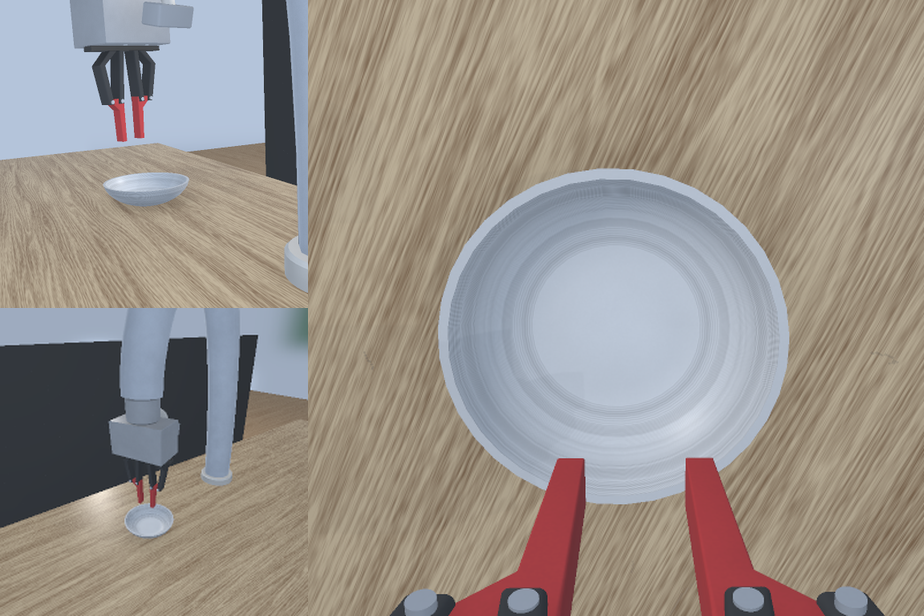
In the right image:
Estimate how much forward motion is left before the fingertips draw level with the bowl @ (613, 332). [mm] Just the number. 75
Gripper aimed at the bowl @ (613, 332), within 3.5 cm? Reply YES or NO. YES
